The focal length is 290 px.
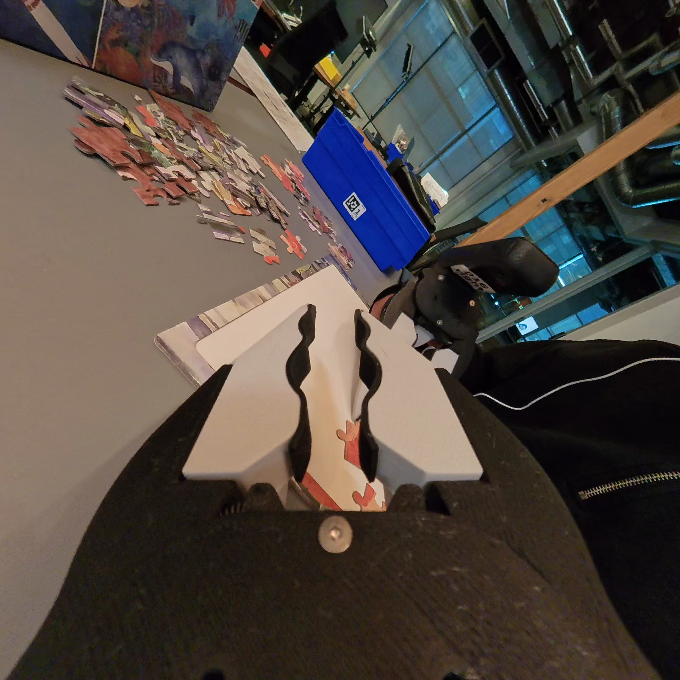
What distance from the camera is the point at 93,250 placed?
0.15 m

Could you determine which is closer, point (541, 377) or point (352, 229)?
point (541, 377)

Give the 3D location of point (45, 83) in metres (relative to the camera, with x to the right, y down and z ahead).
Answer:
(-0.186, -0.162, 0.180)

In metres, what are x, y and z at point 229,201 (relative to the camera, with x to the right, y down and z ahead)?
(-0.105, -0.132, 0.272)

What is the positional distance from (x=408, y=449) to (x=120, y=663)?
5.7cm

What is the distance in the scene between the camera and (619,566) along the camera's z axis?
0.659 feet

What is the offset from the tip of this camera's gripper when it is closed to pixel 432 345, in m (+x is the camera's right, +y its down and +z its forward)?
(0.092, 0.020, 0.131)

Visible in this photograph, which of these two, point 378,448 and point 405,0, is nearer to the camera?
point 378,448

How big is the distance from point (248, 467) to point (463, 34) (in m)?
6.63

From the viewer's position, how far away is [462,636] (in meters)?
0.04

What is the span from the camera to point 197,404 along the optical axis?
0.08 meters

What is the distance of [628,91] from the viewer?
277.9 centimetres

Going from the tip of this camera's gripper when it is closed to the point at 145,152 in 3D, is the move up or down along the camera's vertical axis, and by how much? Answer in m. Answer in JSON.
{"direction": "up", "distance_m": 0.121}

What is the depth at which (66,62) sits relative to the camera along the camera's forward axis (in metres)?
0.20

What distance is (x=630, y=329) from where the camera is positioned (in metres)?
2.38

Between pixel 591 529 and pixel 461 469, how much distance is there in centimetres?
26.0

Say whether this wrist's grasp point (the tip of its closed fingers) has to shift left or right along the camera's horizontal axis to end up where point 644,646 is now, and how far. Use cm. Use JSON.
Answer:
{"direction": "right", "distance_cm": 18.6}

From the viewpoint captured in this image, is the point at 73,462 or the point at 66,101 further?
the point at 66,101

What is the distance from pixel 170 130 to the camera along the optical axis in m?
0.25

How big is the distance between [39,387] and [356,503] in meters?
0.18

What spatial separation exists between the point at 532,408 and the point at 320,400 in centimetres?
26.1

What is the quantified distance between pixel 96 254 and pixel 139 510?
0.15m

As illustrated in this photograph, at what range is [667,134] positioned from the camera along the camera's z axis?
2.31m

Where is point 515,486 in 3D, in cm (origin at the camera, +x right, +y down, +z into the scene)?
(3.8, 3.2, 6.2)

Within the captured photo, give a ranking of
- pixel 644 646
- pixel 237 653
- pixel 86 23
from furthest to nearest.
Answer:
pixel 86 23, pixel 644 646, pixel 237 653

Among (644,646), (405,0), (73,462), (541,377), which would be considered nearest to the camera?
(73,462)

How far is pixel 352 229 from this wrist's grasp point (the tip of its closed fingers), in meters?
0.46
